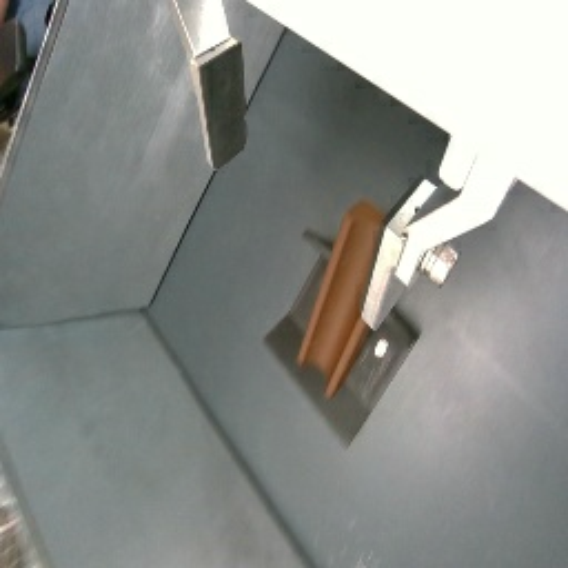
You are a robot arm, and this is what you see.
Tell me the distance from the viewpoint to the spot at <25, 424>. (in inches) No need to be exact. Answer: About 16in
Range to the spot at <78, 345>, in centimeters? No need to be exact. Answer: About 47cm
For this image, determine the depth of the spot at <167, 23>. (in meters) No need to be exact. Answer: About 0.39m
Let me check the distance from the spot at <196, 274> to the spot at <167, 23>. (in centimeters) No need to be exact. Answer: About 23cm
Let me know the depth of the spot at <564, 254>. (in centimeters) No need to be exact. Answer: About 29cm
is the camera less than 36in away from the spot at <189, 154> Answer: Yes
